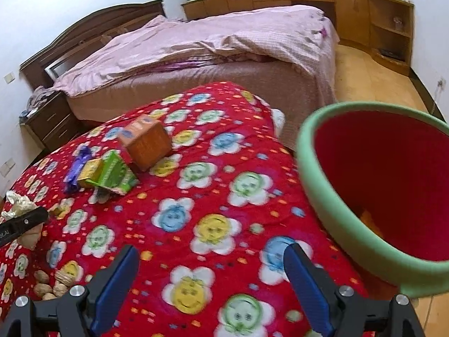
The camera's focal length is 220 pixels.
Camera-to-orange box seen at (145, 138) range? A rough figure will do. 23cm
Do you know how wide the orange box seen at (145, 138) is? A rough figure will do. 5cm
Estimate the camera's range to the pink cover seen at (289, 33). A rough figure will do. 59cm
